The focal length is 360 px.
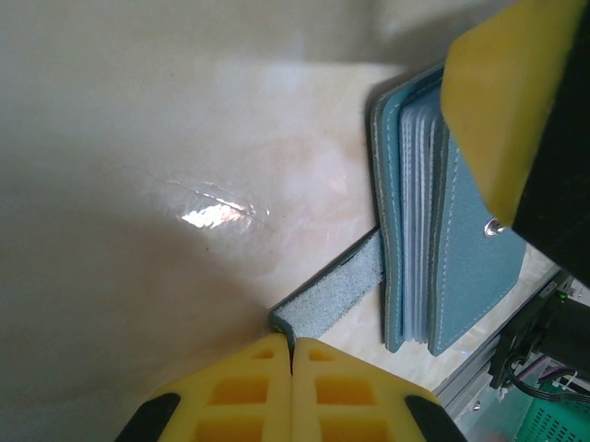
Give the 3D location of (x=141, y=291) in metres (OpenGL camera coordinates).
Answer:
(-0.028, -0.013, -0.069)

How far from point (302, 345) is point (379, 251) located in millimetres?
48

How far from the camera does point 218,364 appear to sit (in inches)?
2.96

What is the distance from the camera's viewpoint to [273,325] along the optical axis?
98mm

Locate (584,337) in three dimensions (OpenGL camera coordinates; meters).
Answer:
(0.266, -0.102, -0.323)

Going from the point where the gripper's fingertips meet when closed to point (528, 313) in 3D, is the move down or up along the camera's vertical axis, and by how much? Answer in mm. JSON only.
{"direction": "down", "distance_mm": 46}

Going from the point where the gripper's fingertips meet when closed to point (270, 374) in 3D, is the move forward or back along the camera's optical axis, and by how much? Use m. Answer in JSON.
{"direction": "back", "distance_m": 0.022}

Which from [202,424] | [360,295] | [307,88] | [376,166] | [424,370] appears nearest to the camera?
[202,424]

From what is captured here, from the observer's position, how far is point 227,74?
0.065 metres

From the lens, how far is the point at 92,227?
0.059 m

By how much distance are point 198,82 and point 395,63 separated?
5.7 cm

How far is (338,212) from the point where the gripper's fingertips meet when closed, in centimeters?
4.0

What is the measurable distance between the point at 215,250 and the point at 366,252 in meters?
0.055

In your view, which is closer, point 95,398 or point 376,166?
point 95,398

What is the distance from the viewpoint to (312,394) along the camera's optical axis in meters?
0.065

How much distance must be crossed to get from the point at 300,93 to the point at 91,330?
6.2 cm

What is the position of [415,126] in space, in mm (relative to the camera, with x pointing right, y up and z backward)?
(32, 25, -91)

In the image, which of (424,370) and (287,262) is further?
(424,370)

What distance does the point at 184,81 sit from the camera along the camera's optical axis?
0.061 metres

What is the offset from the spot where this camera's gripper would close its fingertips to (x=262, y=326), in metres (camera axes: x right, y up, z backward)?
(-0.008, 0.007, -0.002)

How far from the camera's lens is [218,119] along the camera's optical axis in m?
0.067

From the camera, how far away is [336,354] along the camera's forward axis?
0.080 metres

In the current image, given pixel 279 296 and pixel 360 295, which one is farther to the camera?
pixel 360 295

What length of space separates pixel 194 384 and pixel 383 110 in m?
0.074

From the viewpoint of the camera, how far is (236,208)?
0.252 feet

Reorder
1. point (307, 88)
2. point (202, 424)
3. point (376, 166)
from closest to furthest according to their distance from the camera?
point (202, 424) → point (307, 88) → point (376, 166)

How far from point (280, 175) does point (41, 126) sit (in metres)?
0.046
